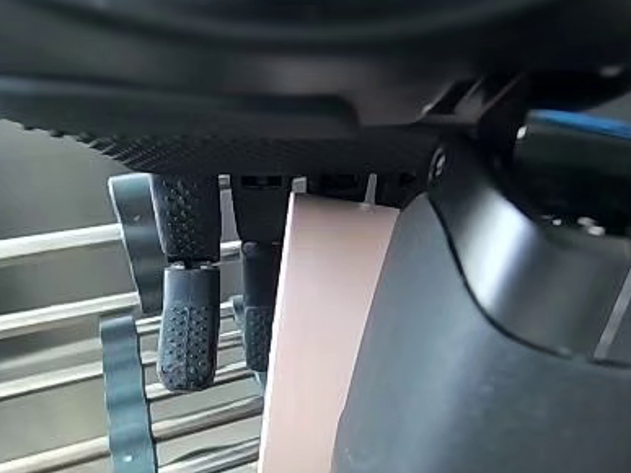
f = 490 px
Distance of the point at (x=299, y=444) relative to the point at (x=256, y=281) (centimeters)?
6.2

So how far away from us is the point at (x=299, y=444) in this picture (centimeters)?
8.8

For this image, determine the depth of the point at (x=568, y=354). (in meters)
0.050

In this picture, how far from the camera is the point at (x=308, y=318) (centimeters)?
8.5

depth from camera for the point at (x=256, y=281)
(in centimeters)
14.3

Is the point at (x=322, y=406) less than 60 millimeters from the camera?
No

